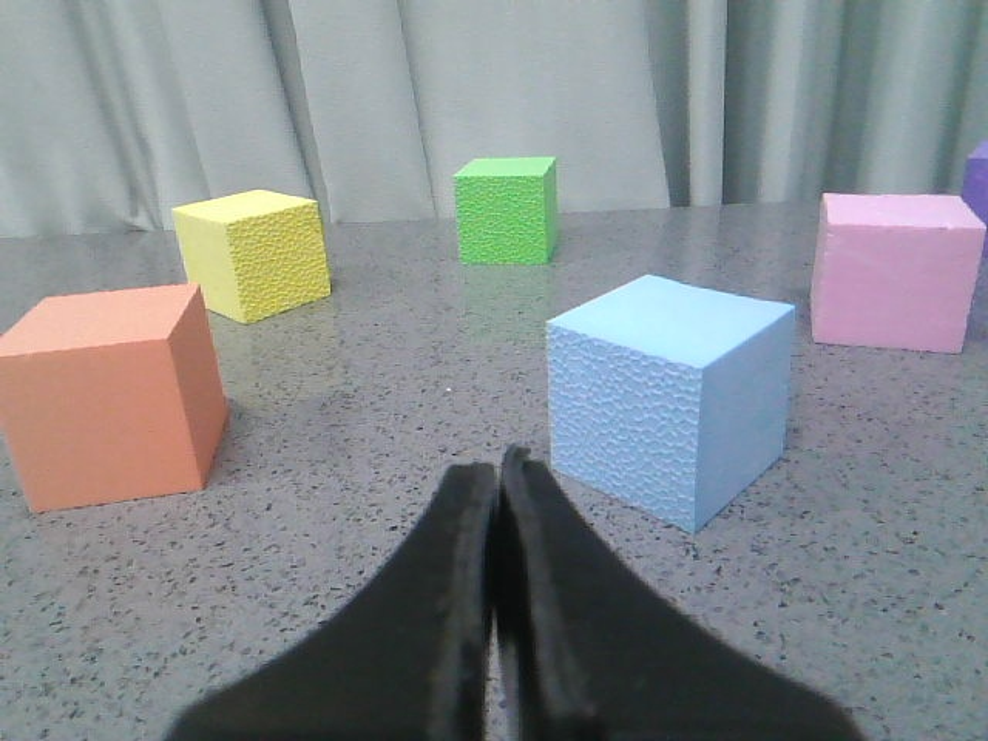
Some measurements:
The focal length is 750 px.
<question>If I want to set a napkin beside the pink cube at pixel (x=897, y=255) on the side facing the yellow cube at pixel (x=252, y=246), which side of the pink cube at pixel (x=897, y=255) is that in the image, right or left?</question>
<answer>left</answer>
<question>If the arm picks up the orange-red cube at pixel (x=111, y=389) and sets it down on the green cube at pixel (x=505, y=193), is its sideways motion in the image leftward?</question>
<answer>no</answer>
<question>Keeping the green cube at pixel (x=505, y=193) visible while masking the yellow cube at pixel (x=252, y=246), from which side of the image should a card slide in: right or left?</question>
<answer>left</answer>
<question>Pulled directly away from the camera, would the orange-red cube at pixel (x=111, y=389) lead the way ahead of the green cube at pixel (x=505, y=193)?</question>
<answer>no</answer>
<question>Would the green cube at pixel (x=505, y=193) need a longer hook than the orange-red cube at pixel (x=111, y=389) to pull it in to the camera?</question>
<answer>yes</answer>
